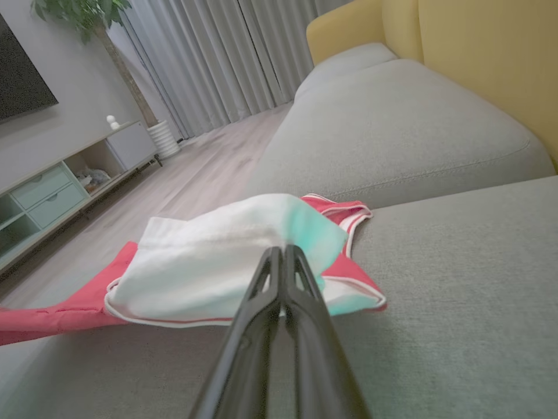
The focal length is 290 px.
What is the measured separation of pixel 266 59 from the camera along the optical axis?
3374mm

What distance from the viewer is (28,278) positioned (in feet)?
5.596

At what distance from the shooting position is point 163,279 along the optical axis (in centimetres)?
13.7

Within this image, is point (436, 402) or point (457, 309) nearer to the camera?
point (436, 402)

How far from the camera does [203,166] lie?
238.8 centimetres

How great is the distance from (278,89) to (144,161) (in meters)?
1.763

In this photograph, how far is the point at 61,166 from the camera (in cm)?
203.9

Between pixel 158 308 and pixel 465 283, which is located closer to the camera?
pixel 158 308

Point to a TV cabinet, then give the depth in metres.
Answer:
[24, 204], 1.772 metres

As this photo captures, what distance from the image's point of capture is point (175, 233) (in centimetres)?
14.0

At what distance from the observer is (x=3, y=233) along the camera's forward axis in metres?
1.805

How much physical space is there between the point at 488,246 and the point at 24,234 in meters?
2.454

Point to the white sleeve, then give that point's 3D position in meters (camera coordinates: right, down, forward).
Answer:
(221, 262), at (-0.025, 0.023, 0.122)

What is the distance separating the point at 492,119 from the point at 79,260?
1961mm

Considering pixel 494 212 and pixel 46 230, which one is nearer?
pixel 494 212

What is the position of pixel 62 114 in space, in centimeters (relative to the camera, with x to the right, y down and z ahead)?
(-185.6, -81.5, 248.0)

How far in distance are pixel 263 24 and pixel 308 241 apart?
3686mm

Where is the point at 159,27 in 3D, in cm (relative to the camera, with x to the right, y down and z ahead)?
(-135.6, -206.7, 337.1)

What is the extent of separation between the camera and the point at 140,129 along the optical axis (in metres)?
2.825
